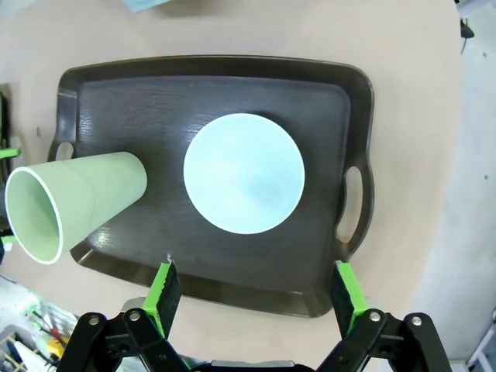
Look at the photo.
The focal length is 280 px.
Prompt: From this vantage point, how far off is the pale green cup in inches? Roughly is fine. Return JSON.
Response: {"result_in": 7}

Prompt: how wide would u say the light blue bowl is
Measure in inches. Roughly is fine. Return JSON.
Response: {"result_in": 4}

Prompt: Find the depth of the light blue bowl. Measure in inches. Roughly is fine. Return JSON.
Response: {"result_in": 10}

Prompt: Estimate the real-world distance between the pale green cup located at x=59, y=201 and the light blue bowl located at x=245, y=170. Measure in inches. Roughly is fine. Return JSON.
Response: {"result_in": 7}

